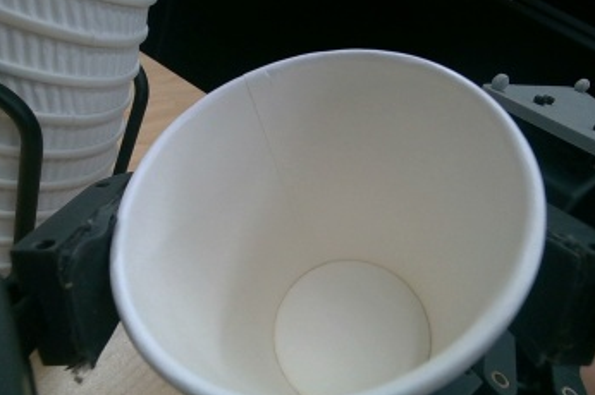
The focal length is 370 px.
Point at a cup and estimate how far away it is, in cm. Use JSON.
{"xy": [336, 232], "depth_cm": 12.1}
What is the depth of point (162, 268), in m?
0.084
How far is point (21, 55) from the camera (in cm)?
11.3
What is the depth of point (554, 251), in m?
0.065
